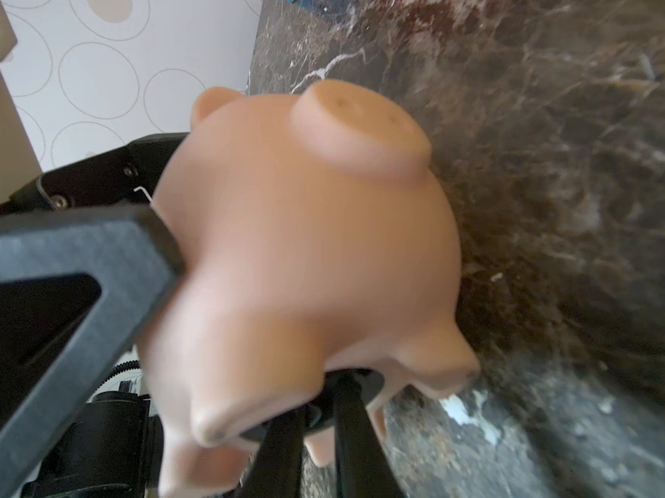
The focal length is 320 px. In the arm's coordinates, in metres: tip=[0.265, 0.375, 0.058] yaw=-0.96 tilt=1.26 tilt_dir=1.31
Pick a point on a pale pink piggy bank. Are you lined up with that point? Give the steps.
Pale pink piggy bank: pixel (300, 202)
Going straight down, the gripper lands at: (321, 393)
Offset right in the image ≈ 0.035 m (measured parallel to the ground, though from here the point appears left of the landing spot)
Offset up in the image ≈ 0.040 m
Image right, in the arm's axes = (cos(yaw), sin(yaw)) = (cos(-0.96), sin(-0.96)) = (0.574, -0.819)
Image up, in the arm's axes = (-sin(yaw), cos(yaw)) = (0.819, 0.574)
Move = offset right * image right + offset up * image up = 0.035 * (0.574, -0.819) + 0.040 * (0.819, 0.574) = (0.053, -0.006) m
Goal = tip + move = (0.265, 0.375) + (0.053, -0.006) = (0.318, 0.369) m
Distance to move = sqrt(0.053^2 + (-0.006)^2) = 0.053 m
Lined up (within 0.02 m)? 0.053 >= 0.02, so no
